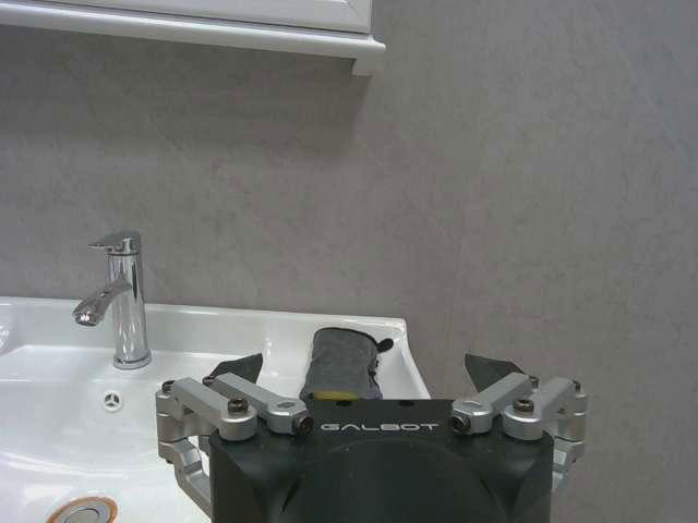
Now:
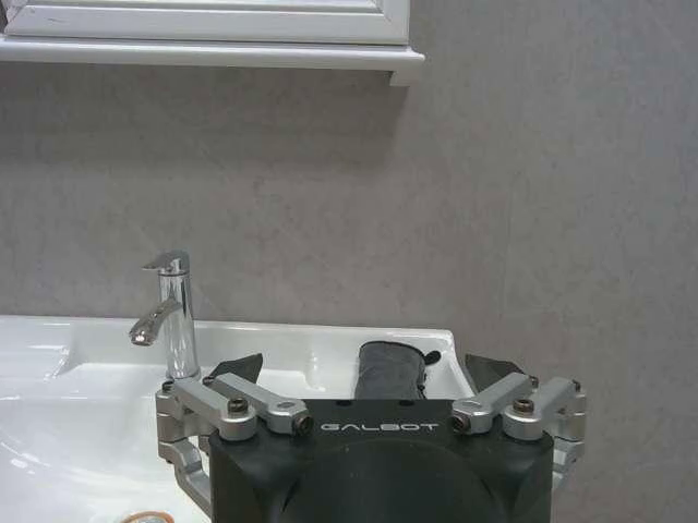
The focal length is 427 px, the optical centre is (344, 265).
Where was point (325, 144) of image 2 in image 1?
[286, 129]
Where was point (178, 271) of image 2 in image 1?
[129, 251]
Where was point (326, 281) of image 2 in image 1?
[283, 267]
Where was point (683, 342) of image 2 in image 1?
[619, 336]
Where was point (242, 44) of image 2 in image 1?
[202, 20]
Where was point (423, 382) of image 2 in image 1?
[375, 369]
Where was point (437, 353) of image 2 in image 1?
[390, 341]
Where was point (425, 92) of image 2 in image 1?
[387, 82]
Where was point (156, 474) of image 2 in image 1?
[100, 459]
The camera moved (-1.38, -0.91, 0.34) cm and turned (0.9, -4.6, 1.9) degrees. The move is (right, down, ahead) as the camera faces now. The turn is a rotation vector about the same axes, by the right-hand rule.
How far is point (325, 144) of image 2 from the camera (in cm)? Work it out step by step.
Match in image 1: (286, 129)
Lens distortion: small
Without the rotation = (286, 129) rotated by (-0.9, 4.6, -1.9) degrees = (317, 139)
Shift in x = 317 - 325 = -8 px, too small to triangulate
Depth by eye ≈ 62.9 cm
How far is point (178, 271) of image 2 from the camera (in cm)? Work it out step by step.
Match in image 1: (129, 251)
Lens distortion: small
Without the rotation = (129, 251) rotated by (-0.9, 4.6, -1.9) degrees = (170, 264)
Shift in x = 170 - 178 = -8 px, too small to triangulate
Depth by eye ≈ 57.4 cm
